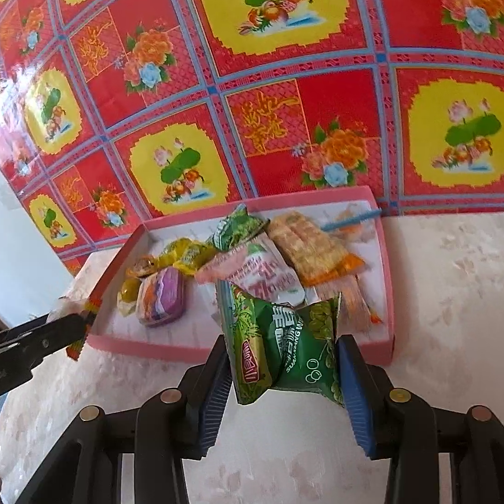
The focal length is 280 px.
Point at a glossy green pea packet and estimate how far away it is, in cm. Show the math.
Position in the image: (280, 347)
Edges: (226, 342), (334, 343)
Apparent span = sqrt((334 - 226)^2 + (343 - 342)^2) = 108 px
True span ≈ 4.2 cm
Depth = focal length * true span / apparent span = 280 * 4.2 / 108 = 10.9 cm
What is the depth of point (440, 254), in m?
0.21
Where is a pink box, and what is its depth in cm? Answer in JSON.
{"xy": [188, 339], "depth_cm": 21.5}
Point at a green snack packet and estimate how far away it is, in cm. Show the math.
Position in the image: (239, 227)
Edges: (215, 247), (252, 215)
Apparent span = sqrt((252 - 215)^2 + (247 - 215)^2) = 49 px
True span ≈ 4.7 cm
Depth = focal length * true span / apparent span = 280 * 4.7 / 49 = 26.9 cm
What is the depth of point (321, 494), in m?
0.12
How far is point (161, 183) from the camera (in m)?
0.29
